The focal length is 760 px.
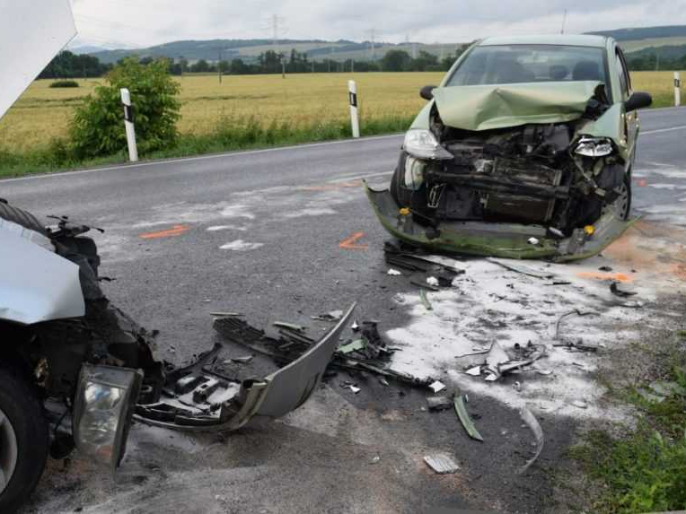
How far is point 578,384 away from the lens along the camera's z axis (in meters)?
4.15

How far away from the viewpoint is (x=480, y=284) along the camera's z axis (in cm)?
579

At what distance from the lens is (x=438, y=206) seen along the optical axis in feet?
21.1

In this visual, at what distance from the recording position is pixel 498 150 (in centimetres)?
626

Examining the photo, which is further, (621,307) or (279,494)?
(621,307)

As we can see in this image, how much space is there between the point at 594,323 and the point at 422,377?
60.3 inches

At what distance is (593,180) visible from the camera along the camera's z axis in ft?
19.9

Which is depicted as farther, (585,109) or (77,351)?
(585,109)

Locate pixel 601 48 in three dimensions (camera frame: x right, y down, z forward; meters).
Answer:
(2.60, -2.10, 7.82)

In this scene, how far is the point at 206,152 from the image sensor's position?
14.1 meters

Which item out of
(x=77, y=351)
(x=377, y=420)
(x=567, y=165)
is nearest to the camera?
(x=77, y=351)

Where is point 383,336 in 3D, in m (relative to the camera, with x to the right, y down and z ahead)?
(0.25, 0.50, 4.75)

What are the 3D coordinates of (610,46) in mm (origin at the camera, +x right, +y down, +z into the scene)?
(2753, -2179, 8005)

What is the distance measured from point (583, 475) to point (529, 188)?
3.21 meters

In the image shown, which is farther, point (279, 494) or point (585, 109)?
point (585, 109)

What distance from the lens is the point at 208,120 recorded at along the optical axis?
24.9m

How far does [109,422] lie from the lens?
275 centimetres

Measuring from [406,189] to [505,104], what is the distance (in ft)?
3.43

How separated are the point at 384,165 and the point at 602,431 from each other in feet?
28.9

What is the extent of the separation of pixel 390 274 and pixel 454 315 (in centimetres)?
103

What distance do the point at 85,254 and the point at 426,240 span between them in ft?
11.1

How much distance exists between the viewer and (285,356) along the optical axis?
13.8 feet

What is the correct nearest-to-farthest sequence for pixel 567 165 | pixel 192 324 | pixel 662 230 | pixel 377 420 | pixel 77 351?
pixel 77 351, pixel 377 420, pixel 192 324, pixel 567 165, pixel 662 230
